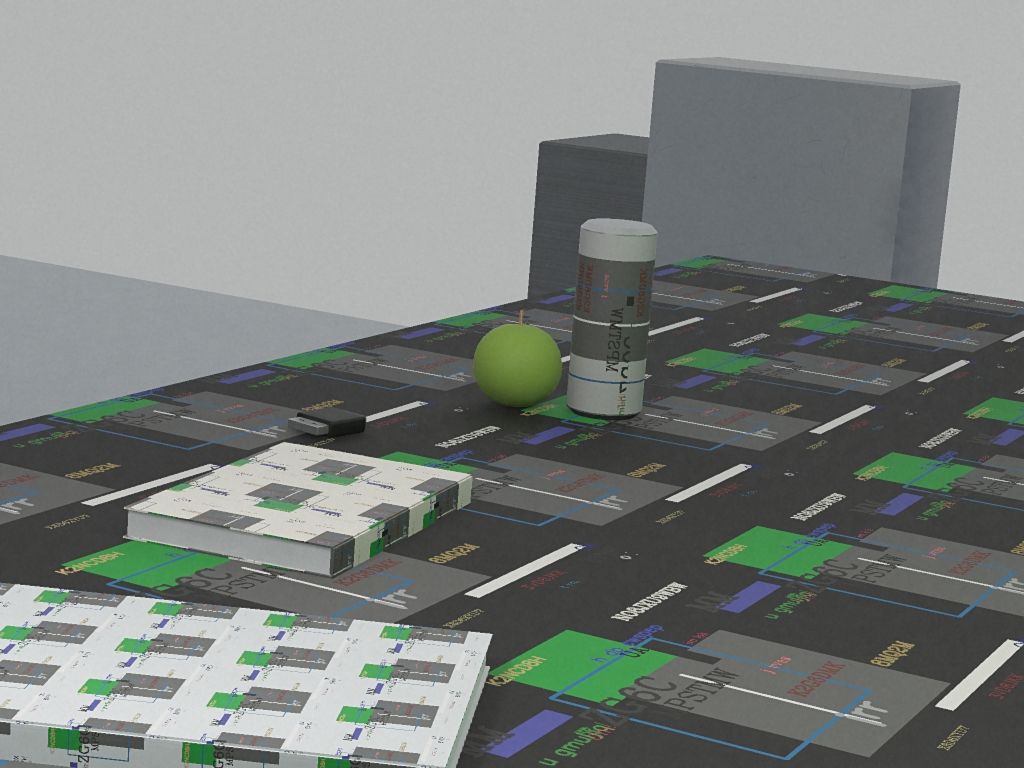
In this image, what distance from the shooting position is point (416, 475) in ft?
4.044

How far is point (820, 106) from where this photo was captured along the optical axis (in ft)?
8.465

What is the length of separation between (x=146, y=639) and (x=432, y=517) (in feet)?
0.969

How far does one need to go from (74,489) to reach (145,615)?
272mm

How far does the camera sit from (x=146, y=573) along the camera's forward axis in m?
1.070

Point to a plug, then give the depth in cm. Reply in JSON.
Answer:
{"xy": [328, 422], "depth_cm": 137.5}

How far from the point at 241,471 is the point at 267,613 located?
25.0cm

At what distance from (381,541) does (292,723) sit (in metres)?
0.297

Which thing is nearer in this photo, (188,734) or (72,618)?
(188,734)

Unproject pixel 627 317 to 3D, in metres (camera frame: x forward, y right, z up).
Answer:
(1.470, 0.079, 0.045)

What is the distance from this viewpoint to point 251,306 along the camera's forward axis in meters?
6.527

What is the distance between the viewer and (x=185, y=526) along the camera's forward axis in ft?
3.655

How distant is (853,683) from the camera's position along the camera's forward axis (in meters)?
0.988

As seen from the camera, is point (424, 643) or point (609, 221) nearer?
point (424, 643)

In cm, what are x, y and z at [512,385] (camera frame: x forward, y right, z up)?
(147.8, 0.0, -0.1)

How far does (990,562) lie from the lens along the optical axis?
1.205 meters

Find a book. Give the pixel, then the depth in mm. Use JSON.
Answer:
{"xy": [300, 508], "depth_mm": 1146}

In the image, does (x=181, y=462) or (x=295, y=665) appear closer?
(x=295, y=665)

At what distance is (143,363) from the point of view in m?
5.606
